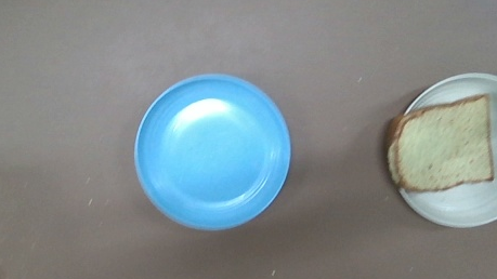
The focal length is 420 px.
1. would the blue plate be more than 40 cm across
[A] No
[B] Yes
[A] No
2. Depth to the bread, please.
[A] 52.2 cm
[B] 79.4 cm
[A] 52.2 cm
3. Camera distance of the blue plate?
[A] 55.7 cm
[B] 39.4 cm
[A] 55.7 cm
